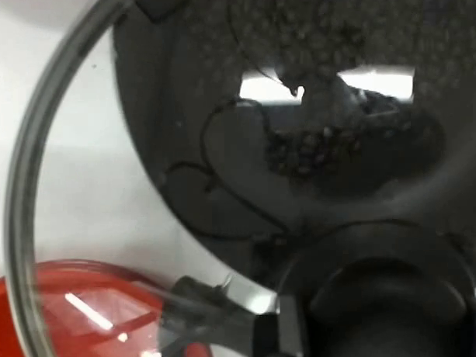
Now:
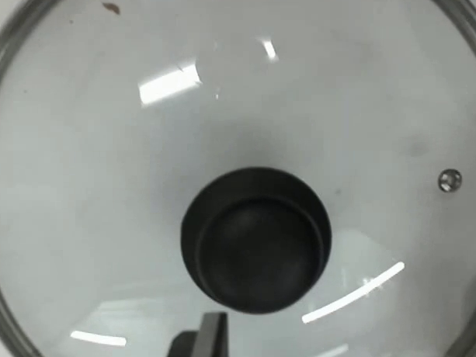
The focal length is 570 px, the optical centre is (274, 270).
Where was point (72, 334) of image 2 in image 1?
out of view
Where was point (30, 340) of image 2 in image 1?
out of view
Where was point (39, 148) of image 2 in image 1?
out of view
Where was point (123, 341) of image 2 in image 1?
out of view
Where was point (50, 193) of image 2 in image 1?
out of view
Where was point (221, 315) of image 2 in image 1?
on the gripper
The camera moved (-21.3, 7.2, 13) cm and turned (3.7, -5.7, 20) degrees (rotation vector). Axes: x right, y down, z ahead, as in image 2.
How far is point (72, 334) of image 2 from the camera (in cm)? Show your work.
In image 1: out of view, so can't triangulate
Depth by eye ≈ 27.0 cm
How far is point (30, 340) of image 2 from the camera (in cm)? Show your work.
In image 1: out of view, so can't triangulate
Depth by eye ≈ 27.0 cm
